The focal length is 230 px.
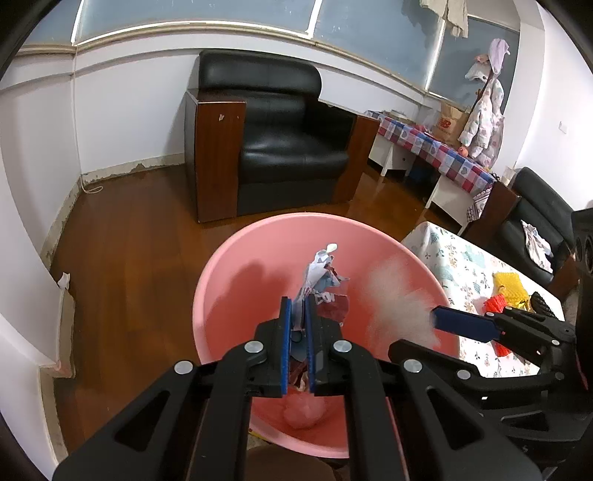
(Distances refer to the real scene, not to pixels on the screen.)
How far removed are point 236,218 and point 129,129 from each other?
0.985 meters

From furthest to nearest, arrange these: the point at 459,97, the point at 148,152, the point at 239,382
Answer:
the point at 459,97
the point at 148,152
the point at 239,382

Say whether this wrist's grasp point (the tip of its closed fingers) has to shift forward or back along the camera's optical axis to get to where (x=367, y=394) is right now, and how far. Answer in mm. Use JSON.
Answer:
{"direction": "back", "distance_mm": 75}

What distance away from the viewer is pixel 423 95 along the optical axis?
1857 millimetres

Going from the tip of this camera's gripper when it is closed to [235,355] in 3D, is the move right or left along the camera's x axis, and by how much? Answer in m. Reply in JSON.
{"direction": "left", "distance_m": 0.023}

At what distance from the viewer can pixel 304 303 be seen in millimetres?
116

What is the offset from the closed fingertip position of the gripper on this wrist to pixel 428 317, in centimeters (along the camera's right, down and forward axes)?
(10.0, 2.1, 1.6)

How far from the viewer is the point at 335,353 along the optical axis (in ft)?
0.245

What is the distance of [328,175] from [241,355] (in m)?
1.091

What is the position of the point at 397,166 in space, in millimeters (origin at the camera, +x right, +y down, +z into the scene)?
(933, -730, 1922)

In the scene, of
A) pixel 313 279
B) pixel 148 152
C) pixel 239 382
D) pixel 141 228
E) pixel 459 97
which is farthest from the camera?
pixel 459 97

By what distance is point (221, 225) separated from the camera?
991mm

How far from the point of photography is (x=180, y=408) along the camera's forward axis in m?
0.047

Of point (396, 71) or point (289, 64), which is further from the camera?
point (396, 71)

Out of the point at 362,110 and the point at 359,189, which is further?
the point at 362,110

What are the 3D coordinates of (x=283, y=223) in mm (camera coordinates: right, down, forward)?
(-15, -20, 227)

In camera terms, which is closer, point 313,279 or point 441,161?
point 313,279

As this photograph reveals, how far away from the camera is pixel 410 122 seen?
1744 mm

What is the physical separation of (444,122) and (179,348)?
2.253m

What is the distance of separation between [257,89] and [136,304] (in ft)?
4.038

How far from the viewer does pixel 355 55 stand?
1293mm

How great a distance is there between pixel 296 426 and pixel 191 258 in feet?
2.450

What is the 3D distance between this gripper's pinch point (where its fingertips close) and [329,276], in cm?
2.7

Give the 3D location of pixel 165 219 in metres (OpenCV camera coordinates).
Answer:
(-0.623, -0.111, 0.939)

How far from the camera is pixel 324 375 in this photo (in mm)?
68

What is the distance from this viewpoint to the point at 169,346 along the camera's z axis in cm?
55.1

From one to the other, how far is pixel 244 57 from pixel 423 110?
203.5cm
